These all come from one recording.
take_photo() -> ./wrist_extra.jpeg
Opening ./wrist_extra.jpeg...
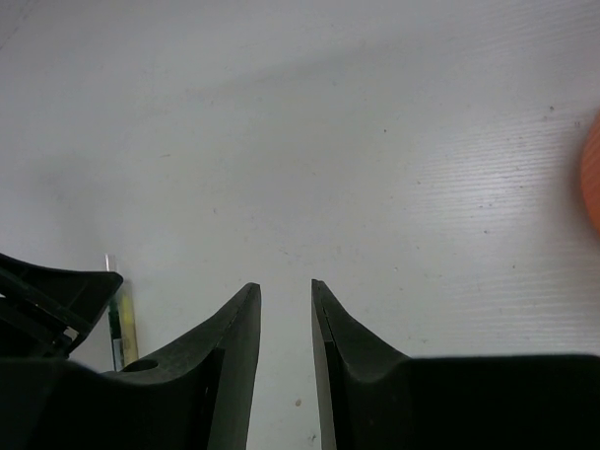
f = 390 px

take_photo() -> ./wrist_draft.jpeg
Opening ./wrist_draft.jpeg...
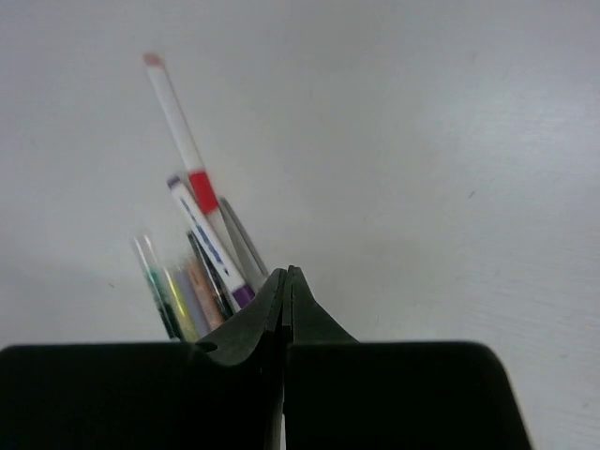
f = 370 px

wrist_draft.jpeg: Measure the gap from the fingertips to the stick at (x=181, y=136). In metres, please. 0.172 m.
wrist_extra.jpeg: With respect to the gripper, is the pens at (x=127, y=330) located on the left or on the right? Left.
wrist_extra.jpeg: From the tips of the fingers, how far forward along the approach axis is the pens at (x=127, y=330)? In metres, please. 0.086 m.
